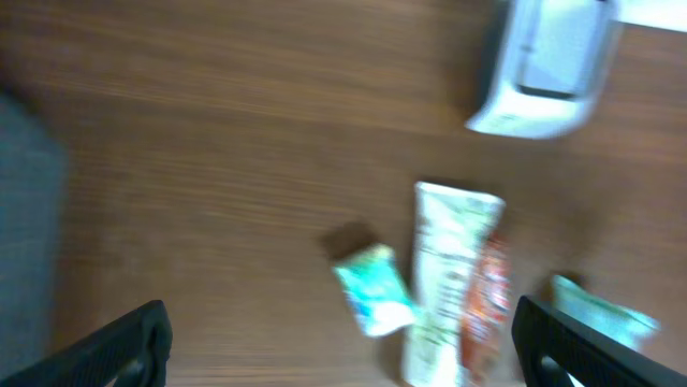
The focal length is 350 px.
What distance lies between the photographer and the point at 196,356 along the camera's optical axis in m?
0.33

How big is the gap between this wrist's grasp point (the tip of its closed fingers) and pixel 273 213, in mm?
253

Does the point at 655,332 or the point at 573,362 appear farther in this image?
the point at 655,332

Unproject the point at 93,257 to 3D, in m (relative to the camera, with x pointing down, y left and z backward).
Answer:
(0.058, 0.231, -0.318)

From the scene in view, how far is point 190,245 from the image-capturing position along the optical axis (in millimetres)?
329

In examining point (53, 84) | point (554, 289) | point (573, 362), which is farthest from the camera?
point (554, 289)

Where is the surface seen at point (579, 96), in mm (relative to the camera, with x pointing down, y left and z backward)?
(-87, -208, -307)

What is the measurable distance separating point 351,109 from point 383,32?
0.09 meters

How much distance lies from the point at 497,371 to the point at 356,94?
1.060ft

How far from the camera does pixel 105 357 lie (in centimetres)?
7.3

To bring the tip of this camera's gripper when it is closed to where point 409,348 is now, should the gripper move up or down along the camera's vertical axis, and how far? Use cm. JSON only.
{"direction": "down", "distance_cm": 11.1}

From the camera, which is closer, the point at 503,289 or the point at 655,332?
the point at 503,289

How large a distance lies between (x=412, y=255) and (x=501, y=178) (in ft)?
0.41

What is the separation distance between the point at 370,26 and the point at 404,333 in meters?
0.31

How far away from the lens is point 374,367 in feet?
1.14

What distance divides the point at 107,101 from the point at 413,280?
0.34m

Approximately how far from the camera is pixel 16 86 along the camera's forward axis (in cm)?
31.3

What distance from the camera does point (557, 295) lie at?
1.210 feet

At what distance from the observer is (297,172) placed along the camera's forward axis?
342 millimetres

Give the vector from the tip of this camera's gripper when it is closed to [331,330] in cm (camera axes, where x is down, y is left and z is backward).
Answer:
(10.0, 1.2, -24.8)

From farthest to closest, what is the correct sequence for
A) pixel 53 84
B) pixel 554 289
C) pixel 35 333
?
pixel 554 289 → pixel 53 84 → pixel 35 333

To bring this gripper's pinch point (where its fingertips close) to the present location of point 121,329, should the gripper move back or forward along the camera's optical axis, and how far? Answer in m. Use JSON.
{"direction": "back", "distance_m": 0.018}

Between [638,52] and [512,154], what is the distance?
0.638ft

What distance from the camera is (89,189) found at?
1.046ft

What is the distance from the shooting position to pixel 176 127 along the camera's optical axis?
0.33 metres

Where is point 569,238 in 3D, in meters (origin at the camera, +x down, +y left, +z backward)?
(0.048, -0.244, -0.376)

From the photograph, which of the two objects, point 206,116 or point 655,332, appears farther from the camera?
point 655,332
